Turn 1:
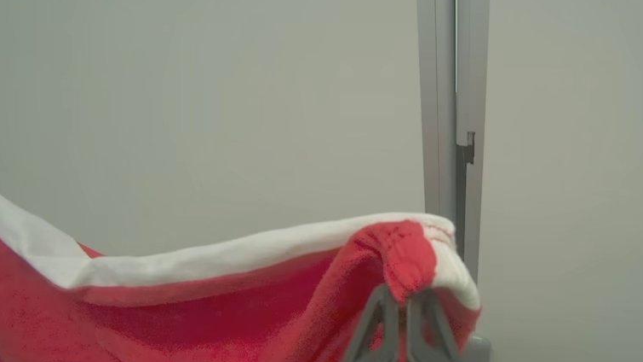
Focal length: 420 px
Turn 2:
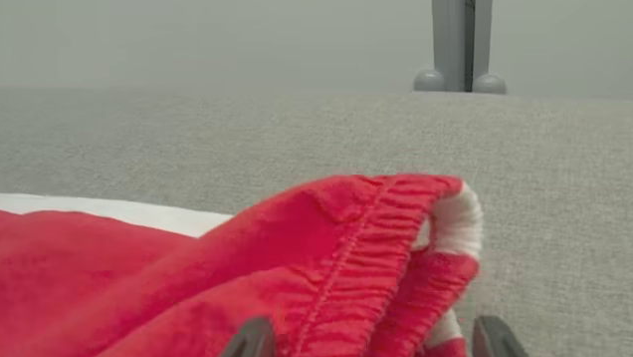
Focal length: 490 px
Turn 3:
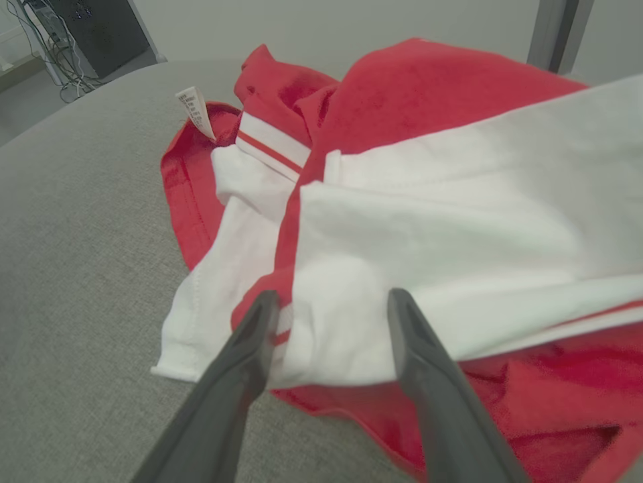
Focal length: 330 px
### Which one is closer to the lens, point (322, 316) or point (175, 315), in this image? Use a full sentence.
From the camera's viewpoint, the closer of point (322, 316) and point (175, 315) is point (322, 316).

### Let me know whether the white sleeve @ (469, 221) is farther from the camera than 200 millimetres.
Nope

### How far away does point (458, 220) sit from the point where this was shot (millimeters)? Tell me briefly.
The range from the camera to point (458, 220) is 98 millimetres.

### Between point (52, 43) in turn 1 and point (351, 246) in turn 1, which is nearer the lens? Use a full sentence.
Of point (351, 246) in turn 1 and point (52, 43) in turn 1, the shallower in depth is point (351, 246) in turn 1.

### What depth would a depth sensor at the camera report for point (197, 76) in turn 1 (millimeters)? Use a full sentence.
Seen from the camera, point (197, 76) in turn 1 lies at a depth of 625 millimetres.

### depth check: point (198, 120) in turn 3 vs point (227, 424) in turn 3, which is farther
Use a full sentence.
Depth comparison of point (198, 120) in turn 3 and point (227, 424) in turn 3: the farther is point (198, 120) in turn 3.

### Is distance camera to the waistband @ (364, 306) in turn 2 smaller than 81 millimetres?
Nope

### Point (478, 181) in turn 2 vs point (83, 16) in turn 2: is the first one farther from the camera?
Nope

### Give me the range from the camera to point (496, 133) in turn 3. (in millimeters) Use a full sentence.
The range from the camera to point (496, 133) in turn 3 is 110 millimetres.

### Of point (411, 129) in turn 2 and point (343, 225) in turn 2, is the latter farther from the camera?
Nope

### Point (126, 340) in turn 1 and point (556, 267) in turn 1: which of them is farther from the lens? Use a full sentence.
Of point (126, 340) in turn 1 and point (556, 267) in turn 1, the more remote from the camera is point (556, 267) in turn 1.

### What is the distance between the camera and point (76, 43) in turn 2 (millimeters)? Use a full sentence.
The camera is separated from point (76, 43) in turn 2 by 844 millimetres.

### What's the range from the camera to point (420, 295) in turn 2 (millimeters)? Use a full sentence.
Relative to the camera, point (420, 295) in turn 2 sits at a depth of 113 millimetres.

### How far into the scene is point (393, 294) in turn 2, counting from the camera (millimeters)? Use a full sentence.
The distance from the camera to point (393, 294) in turn 2 is 103 millimetres.

